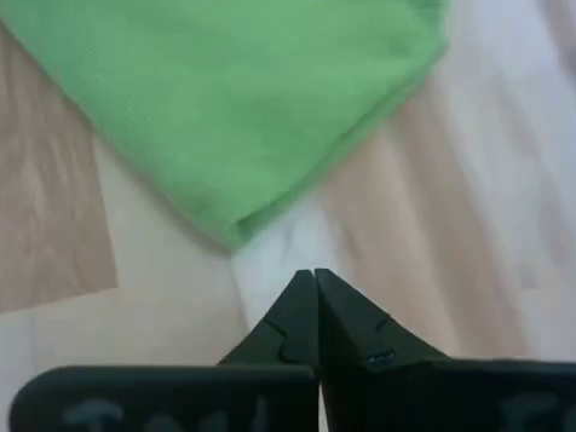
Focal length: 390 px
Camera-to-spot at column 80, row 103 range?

153 mm.

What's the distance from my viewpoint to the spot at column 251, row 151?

166 mm.

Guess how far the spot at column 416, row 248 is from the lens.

180 mm.

